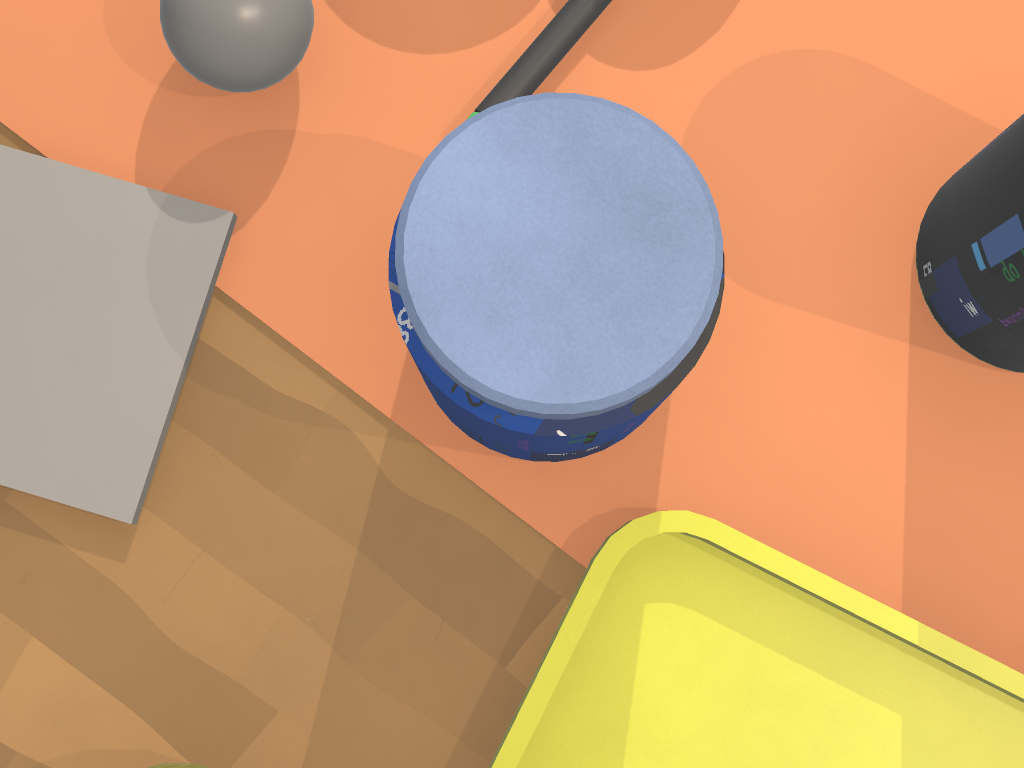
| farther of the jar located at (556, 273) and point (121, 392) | Point (121, 392). |
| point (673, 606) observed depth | 38.9cm. |
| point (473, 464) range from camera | 39.7cm. |
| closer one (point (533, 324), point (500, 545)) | Point (533, 324). |
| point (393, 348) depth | 40.2cm. |
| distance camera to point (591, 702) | 38.6cm. |
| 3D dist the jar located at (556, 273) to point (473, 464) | 11.6cm. |
